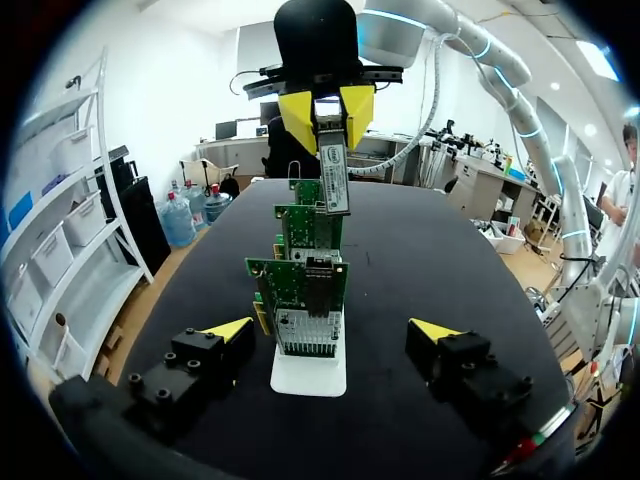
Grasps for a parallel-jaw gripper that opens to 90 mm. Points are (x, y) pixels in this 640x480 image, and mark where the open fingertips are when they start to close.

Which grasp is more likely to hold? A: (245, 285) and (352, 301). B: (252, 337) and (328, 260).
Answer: A

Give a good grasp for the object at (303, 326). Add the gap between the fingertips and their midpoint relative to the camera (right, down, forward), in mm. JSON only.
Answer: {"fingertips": [[239, 285], [359, 298]], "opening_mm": 85, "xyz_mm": [-22, 33, 138]}

